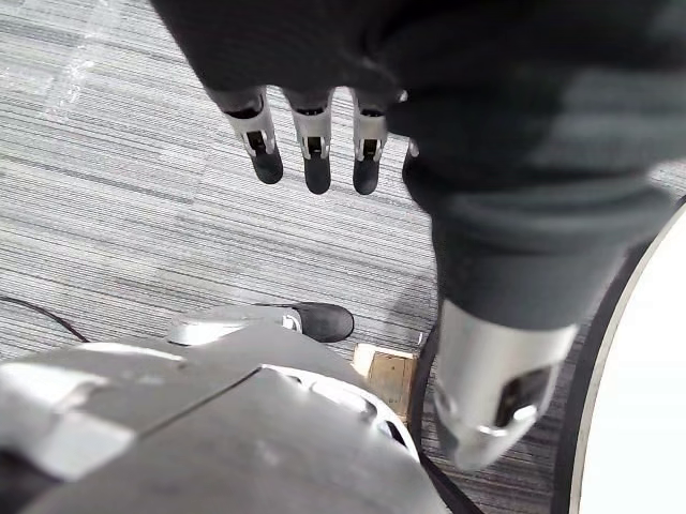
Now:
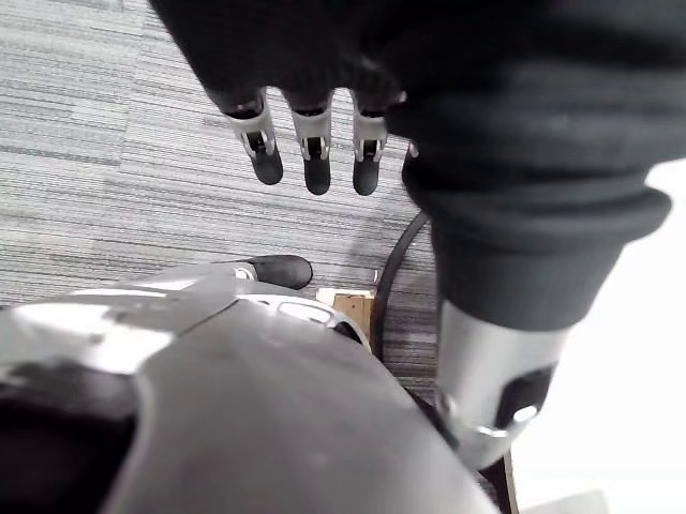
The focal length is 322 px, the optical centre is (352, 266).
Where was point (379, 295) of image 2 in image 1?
[423, 360]
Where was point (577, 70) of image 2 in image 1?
on the gripper
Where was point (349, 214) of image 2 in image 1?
[398, 270]
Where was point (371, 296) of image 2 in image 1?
[413, 358]
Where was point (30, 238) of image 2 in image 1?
[102, 260]
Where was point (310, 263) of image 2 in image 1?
[352, 316]
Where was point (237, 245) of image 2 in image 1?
[284, 289]
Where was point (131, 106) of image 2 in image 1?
[211, 154]
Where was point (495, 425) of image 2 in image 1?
on the gripper
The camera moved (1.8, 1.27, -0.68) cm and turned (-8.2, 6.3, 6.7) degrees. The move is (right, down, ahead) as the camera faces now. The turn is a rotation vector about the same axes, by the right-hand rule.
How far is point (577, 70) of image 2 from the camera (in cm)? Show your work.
In image 1: it moves with the camera, so can't triangulate
Estimated depth ≈ 4.1 cm
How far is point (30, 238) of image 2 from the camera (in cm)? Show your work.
In image 1: (102, 260)
Lens distortion: small
Corrected for the turn = (102, 260) rotated by (8.2, -6.3, -6.7) degrees = (36, 245)
Disparity in y = 245 - 238 = 7 px, too small to triangulate
Estimated depth ≈ 49.1 cm
